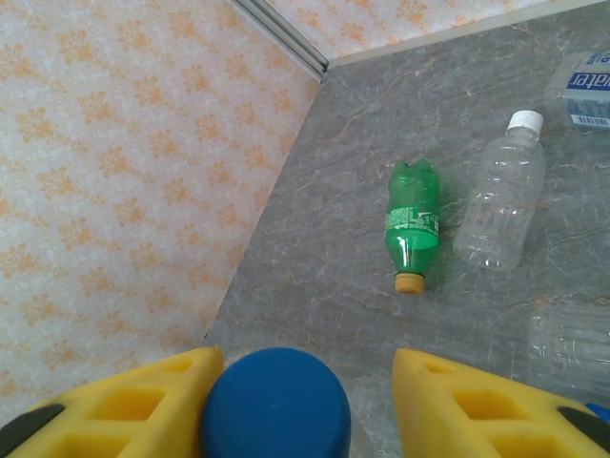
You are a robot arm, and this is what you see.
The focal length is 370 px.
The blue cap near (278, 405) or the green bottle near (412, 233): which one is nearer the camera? The blue cap.
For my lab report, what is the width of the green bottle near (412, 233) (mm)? About 56 mm.
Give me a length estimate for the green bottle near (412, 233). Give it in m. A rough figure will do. About 0.15 m.
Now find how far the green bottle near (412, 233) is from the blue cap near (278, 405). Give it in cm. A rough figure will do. About 36 cm.
